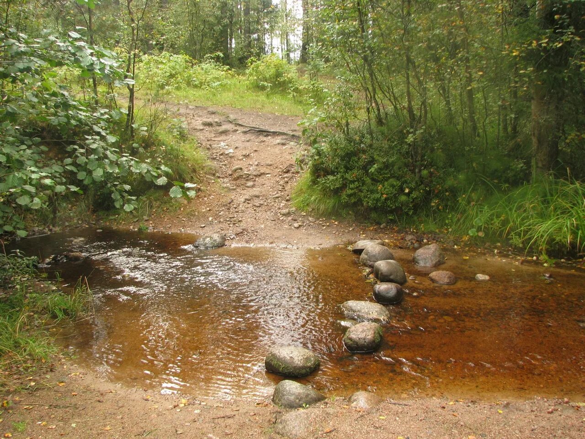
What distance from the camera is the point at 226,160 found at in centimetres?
1112

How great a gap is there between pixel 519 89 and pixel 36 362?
7.86 m

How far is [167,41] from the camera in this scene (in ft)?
64.2

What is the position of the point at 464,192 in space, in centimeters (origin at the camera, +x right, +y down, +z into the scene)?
(326, -51, 777)

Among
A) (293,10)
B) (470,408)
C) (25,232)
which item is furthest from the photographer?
(293,10)

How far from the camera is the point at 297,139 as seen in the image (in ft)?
38.6

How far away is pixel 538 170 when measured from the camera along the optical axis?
723 centimetres

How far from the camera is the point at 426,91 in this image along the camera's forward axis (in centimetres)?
773

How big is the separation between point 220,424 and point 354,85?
7.46 m

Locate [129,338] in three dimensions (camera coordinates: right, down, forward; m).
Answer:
(-1.82, 1.33, 4.57)

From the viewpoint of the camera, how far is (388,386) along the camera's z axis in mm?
3721

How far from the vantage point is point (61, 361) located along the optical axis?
4.01 meters

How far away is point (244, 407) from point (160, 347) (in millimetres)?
1413

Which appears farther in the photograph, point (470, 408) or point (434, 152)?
point (434, 152)

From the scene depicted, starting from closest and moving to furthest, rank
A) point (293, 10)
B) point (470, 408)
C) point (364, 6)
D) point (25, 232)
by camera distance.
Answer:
point (470, 408)
point (25, 232)
point (364, 6)
point (293, 10)

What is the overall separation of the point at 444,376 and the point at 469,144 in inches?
219

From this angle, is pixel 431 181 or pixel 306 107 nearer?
pixel 431 181

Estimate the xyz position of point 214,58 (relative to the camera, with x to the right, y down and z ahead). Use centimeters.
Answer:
(-400, -828, 2106)

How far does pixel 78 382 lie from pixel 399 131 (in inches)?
282

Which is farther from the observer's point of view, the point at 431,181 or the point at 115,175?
the point at 431,181

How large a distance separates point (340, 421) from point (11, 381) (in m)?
2.77

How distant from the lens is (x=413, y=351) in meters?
4.28

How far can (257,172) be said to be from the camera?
420 inches
